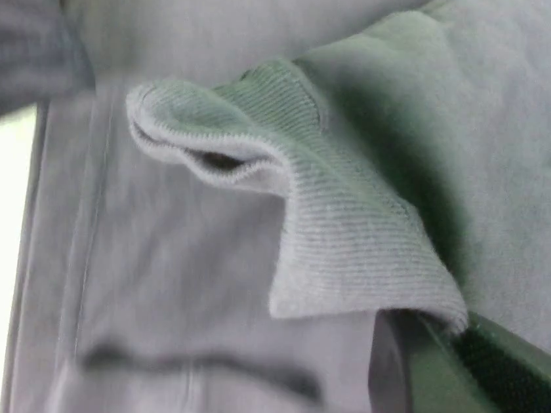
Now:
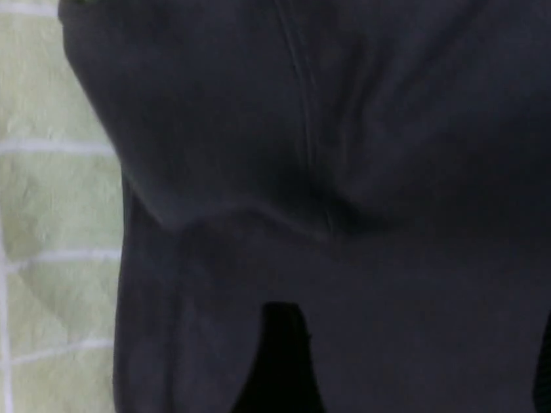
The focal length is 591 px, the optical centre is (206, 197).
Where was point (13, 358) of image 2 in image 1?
out of view
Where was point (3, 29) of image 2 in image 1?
out of view
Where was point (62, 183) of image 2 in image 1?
out of view
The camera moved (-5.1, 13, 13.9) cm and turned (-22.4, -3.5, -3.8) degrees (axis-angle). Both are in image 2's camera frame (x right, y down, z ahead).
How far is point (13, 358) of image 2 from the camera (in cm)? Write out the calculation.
Match in image 1: out of view, so can't triangulate
Depth by eye ≈ 20.8 cm
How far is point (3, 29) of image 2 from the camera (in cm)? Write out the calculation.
Match in image 1: out of view, so can't triangulate
Depth by eye ≈ 15.1 cm
